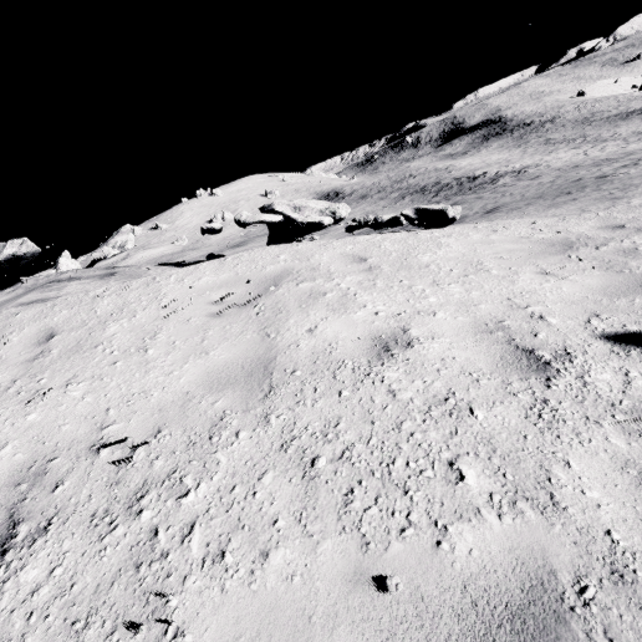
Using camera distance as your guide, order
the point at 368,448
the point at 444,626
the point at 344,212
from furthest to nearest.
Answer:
1. the point at 344,212
2. the point at 368,448
3. the point at 444,626

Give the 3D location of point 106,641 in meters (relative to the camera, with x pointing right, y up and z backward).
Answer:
(-1.09, -1.62, -1.89)

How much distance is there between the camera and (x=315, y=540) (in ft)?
6.90

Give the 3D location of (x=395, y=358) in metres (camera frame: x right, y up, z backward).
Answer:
(0.61, -0.32, -3.34)

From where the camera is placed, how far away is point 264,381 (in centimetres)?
339

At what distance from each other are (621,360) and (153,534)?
3.69 meters

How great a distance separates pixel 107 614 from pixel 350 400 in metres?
1.92

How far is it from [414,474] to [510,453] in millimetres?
602

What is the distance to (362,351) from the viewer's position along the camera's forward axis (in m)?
3.45

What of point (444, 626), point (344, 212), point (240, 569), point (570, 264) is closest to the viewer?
point (444, 626)

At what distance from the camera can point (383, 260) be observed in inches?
220

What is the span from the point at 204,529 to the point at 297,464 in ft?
2.22

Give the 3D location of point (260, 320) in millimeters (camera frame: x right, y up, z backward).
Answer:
(-668, -1, -4311)

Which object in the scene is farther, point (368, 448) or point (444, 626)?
point (368, 448)

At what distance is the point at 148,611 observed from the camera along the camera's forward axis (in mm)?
1973

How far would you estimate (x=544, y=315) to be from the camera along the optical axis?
4032 mm

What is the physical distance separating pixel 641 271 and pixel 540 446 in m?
3.58

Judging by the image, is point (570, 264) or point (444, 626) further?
point (570, 264)

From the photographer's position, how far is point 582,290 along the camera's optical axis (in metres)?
4.57

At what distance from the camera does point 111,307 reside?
5.24m

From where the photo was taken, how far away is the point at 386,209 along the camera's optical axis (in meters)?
58.2

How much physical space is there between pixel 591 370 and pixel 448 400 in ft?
4.08

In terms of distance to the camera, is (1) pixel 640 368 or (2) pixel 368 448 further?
(1) pixel 640 368
